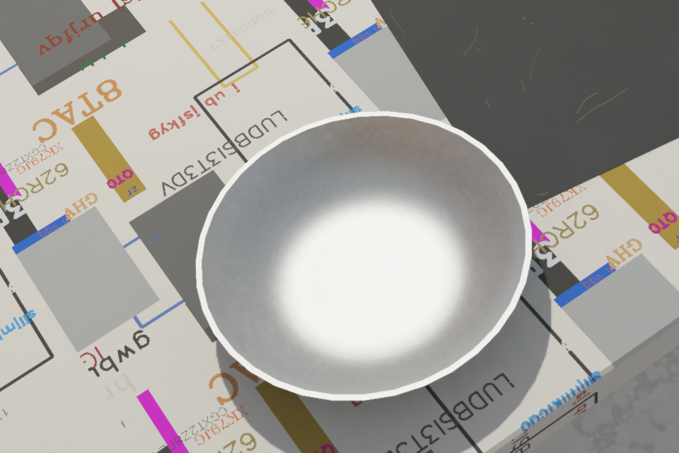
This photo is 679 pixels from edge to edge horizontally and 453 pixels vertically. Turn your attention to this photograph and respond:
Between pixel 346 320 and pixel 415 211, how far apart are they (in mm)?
75

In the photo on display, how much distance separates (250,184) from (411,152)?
90 millimetres

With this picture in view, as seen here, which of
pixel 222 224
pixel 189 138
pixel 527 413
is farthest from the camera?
pixel 189 138

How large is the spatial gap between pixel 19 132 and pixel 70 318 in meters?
0.14

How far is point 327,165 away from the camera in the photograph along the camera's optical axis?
0.76 m

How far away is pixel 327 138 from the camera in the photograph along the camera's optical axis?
2.485ft

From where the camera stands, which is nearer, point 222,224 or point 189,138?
point 222,224

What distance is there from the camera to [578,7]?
2.679 feet

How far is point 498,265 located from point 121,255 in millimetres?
215

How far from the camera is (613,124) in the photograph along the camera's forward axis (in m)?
0.77

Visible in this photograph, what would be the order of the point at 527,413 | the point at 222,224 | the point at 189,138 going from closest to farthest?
the point at 527,413, the point at 222,224, the point at 189,138

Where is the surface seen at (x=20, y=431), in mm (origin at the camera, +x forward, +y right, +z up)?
(723, -168, -108)

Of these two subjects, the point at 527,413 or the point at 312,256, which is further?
the point at 312,256

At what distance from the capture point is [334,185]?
762 millimetres

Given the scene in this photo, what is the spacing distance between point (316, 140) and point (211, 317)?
0.12 m

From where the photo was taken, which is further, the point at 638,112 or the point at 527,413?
the point at 638,112

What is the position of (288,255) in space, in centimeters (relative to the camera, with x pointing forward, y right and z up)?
(74.9, -2.8, -1.6)

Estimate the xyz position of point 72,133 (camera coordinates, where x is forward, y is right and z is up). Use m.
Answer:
(0.829, -0.161, 0.056)

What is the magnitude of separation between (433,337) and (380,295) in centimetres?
4.0

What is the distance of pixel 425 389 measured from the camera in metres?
0.70

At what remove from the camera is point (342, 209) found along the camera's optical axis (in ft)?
2.49

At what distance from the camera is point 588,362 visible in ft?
2.27

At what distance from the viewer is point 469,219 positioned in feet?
2.41
